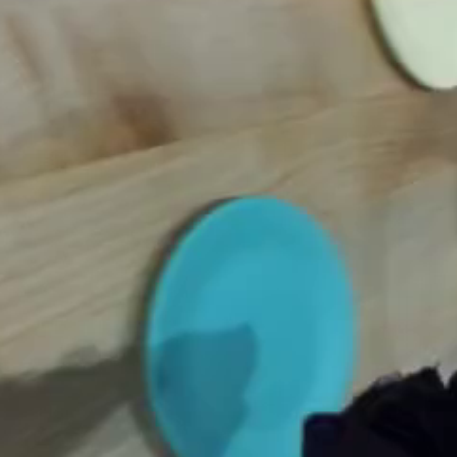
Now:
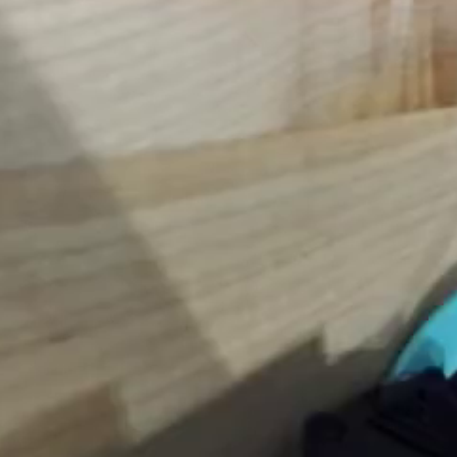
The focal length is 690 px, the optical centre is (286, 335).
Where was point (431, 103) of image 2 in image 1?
[136, 146]
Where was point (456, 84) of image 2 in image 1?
[162, 128]
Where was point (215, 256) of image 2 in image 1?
out of view
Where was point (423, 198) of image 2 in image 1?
[161, 214]
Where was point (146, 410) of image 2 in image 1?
out of view
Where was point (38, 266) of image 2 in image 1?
out of view
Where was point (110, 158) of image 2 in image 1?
out of view
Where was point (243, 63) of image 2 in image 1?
out of view
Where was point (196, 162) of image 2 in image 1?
out of view
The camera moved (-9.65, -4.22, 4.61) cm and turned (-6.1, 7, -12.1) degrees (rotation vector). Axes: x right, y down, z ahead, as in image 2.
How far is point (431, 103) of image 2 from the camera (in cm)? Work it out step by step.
Same point in image 1: (136, 146)
Lens distortion: small
Without the rotation = (136, 146) rotated by (6.1, -7, 12.1) degrees = (93, 18)
Disparity in x = 93 − 431 = -338 px
Pixels from centre = 93 − 286 = -193 px
Depth = (focal length × move right − pixels from centre × move ahead) / disparity = (690 × (-9.65) − (-193) × 4.61) / (-338) = (-6658.5 − (-889.73)) / (-338) = -5768.77 / (-338) = 17.1 cm
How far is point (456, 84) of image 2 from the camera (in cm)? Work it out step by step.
Same point in image 1: (162, 128)
Lens distortion: small
Without the rotation = (162, 128) rotated by (6.1, -7, 12.1) degrees = (124, 6)
Disparity in x = 124 − 456 = -332 px
Pixels from centre = 124 − 286 = -162 px
Depth = (focal length × move right − pixels from centre × move ahead) / disparity = (690 × (-9.65) − (-162) × 4.61) / (-332) = (-6658.5 − (-746.82)) / (-332) = -5911.68 / (-332) = 17.8 cm
